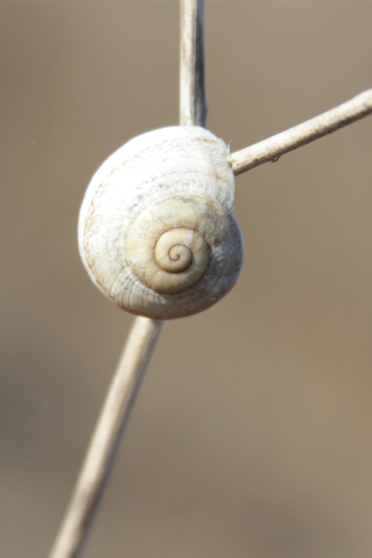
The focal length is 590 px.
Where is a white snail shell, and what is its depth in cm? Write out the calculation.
Pixel: (162, 224)
Endpoints: (151, 316), (174, 126)
Apparent span = sqrt((174 - 151)^2 + (316 - 126)^2) = 191 px
Real span ≈ 1.6 cm
Distance = focal length * real span / apparent span = 590 * 1.6 / 191 = 4.9 cm
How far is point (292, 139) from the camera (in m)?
0.045
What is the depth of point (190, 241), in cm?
4.8
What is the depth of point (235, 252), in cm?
5.1
